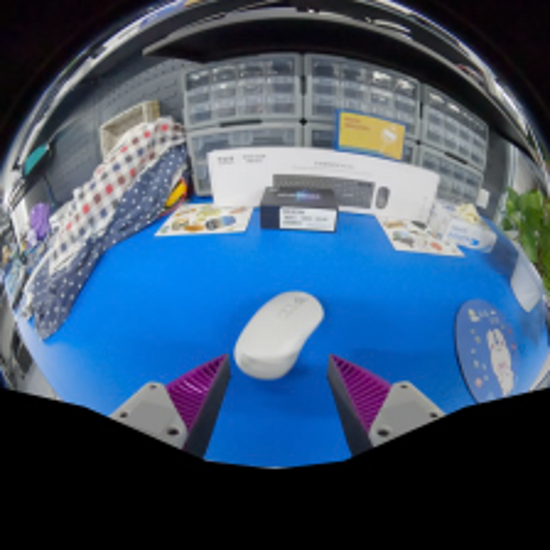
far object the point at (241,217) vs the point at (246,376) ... point at (241,217)
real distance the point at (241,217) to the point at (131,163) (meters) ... 0.310
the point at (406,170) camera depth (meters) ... 0.359
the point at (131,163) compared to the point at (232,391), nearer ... point at (232,391)
